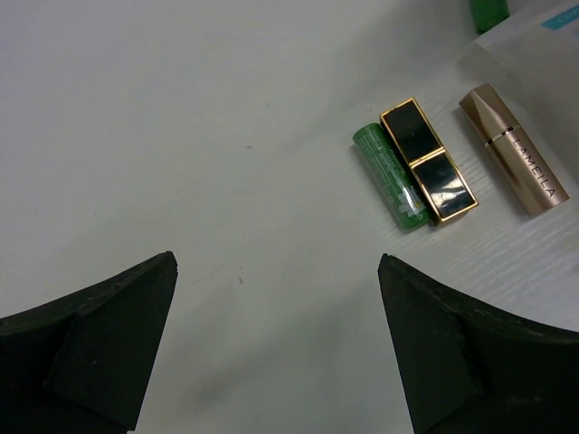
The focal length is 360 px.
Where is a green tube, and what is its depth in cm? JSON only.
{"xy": [409, 212], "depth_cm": 20.6}
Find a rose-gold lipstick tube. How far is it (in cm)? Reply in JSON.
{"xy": [509, 145], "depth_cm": 19.7}
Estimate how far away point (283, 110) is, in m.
0.251
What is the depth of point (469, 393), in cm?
7.6
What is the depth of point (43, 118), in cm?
30.4
